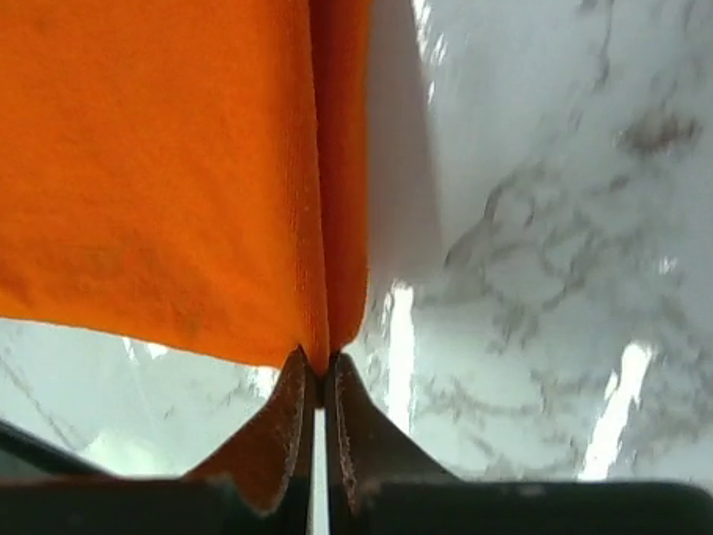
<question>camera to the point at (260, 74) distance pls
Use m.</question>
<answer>0.123 meters.</answer>
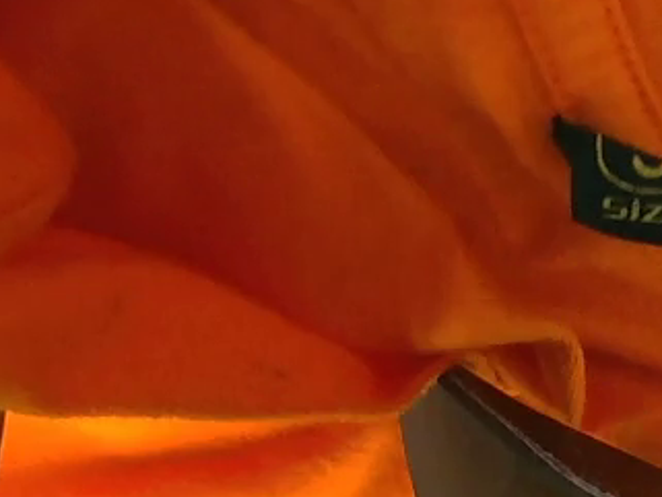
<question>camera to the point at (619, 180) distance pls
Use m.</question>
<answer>0.125 meters.</answer>
